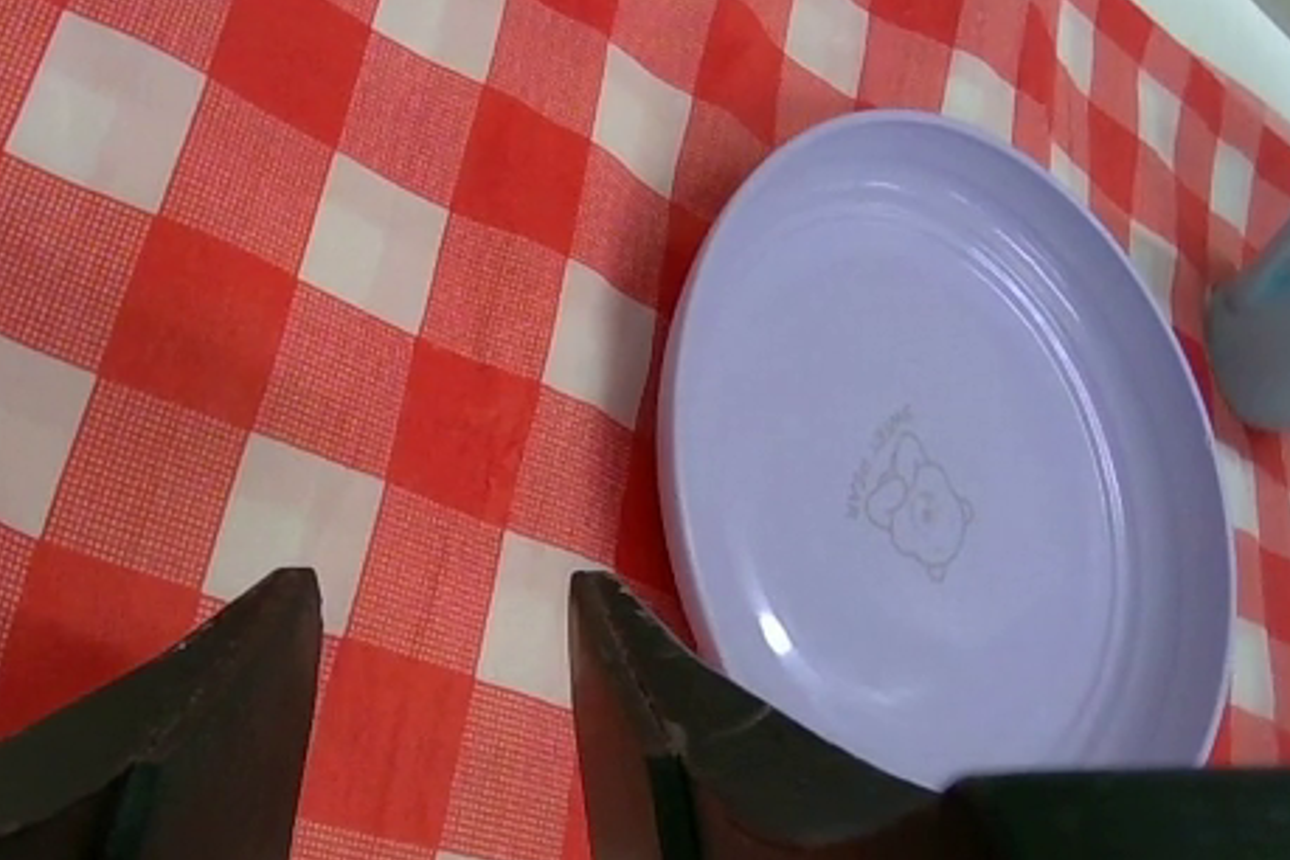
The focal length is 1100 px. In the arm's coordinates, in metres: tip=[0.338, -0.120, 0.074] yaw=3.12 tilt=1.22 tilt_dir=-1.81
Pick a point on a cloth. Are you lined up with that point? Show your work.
Cloth: pixel (341, 116)
Spot straight below the gripper: (298, 644)
Error right in the picture: about 0.003 m
Error up in the picture: about 0.110 m
Picture right, in the arm's axes = (cos(yaw), sin(yaw)) = (cos(3.12), sin(3.12)) = (-1.000, 0.022)
Picture up, in the arm's axes = (-sin(yaw), cos(yaw)) = (-0.022, -1.000)
Move = error right * picture right + error up * picture up = 0.003 * (-1.000, 0.022) + 0.110 * (-0.022, -1.000) = (-0.005, -0.110) m
Target = tip + move = (0.338, -0.120) + (-0.005, -0.110) = (0.333, -0.230) m
Length of the move = sqrt((-0.005)^2 + (-0.110)^2) = 0.110 m
Lined up (within 0.02 m)? 0.110 >= 0.02, so no
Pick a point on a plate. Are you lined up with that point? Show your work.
Plate: pixel (948, 524)
Spot straight below the gripper: (298, 644)
Error right in the picture: about 0.180 m
Error up in the picture: about 0.043 m
Picture right, in the arm's axes = (cos(yaw), sin(yaw)) = (cos(3.12), sin(3.12)) = (-1.000, 0.022)
Picture up, in the arm's axes = (-sin(yaw), cos(yaw)) = (-0.022, -1.000)
Move = error right * picture right + error up * picture up = 0.180 * (-1.000, 0.022) + 0.043 * (-0.022, -1.000) = (-0.181, -0.039) m
Target = tip + move = (0.338, -0.120) + (-0.181, -0.039) = (0.157, -0.159) m
Length of the move = sqrt((-0.181)^2 + (-0.039)^2) = 0.185 m
Lined up (within 0.02 m)? 0.185 >= 0.02, so no
